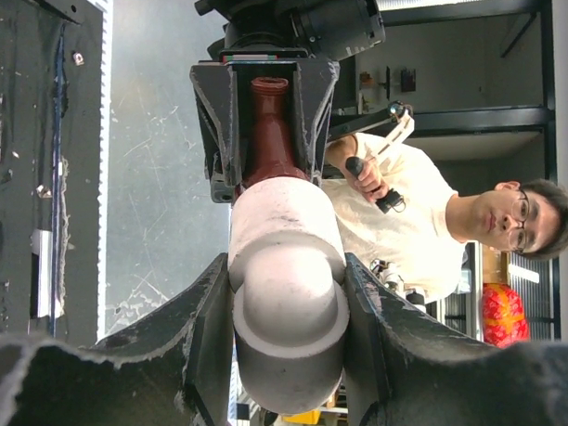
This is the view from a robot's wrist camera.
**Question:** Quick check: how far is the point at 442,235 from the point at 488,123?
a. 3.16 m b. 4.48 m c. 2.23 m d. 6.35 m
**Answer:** a

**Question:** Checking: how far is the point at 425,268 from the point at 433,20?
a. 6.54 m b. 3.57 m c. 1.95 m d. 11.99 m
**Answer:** b

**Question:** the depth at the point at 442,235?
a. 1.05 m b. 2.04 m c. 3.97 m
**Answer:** a

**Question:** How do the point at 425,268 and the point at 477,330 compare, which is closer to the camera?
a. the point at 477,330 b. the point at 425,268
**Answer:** b

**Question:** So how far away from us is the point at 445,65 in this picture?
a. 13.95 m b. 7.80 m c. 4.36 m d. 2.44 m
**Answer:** c

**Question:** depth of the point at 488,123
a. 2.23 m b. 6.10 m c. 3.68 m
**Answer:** c

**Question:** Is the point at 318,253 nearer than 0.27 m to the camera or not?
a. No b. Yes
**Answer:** b

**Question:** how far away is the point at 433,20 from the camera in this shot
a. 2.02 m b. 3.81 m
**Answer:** b

